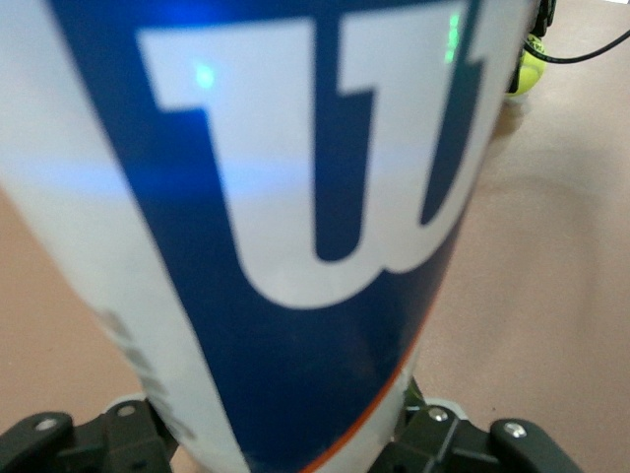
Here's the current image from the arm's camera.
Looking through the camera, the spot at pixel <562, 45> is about 61.1 centimeters away.
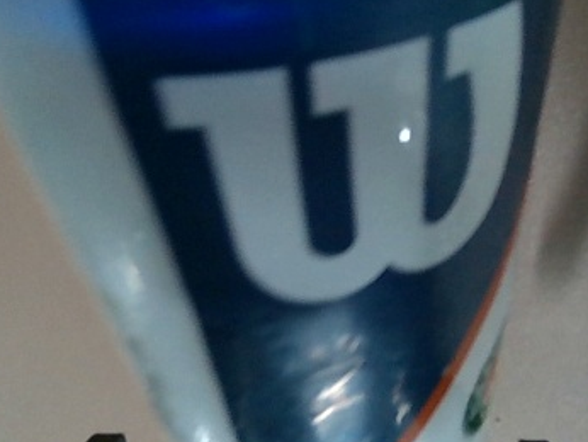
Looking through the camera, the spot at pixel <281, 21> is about 5.4 centimeters away.
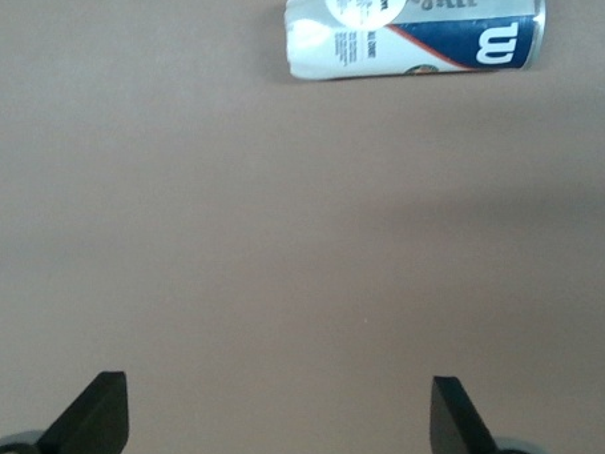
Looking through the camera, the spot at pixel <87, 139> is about 53.7 centimeters away.
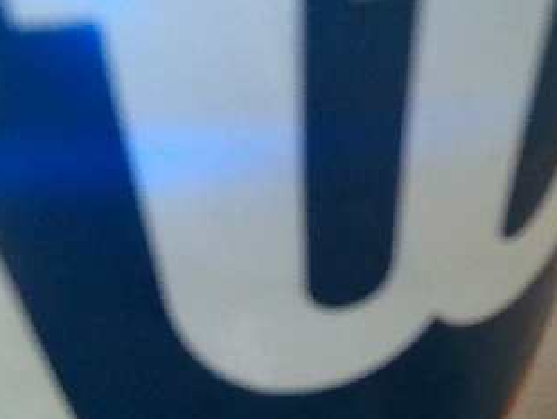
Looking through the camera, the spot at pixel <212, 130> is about 5.1 centimeters away.
